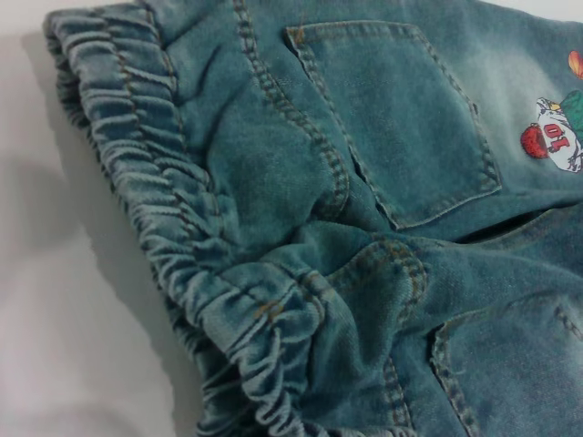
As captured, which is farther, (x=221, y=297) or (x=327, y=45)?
(x=327, y=45)

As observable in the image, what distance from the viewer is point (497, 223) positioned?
0.949 feet

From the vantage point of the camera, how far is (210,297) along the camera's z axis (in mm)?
178

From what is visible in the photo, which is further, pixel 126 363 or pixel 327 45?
pixel 327 45

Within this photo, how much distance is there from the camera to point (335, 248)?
218mm

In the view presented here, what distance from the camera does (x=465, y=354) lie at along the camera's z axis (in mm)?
244

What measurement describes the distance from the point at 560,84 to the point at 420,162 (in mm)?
190

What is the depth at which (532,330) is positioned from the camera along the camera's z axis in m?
0.273

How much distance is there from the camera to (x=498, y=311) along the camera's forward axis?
0.259m

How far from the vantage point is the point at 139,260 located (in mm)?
203

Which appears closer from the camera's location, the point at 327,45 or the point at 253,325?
the point at 253,325

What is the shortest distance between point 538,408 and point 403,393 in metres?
0.080

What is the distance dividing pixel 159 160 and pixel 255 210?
3.9cm

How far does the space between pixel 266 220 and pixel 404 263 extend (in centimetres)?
5.5

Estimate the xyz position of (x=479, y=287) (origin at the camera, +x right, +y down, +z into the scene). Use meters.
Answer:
(0.080, 0.027, 0.229)

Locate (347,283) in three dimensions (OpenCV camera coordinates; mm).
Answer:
(24, 24, 213)

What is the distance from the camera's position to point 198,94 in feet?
0.718

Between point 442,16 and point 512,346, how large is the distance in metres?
0.201

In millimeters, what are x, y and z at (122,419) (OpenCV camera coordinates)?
(-52, 64, 180)

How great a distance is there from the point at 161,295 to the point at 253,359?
0.144 feet

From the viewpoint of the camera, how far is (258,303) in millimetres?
178
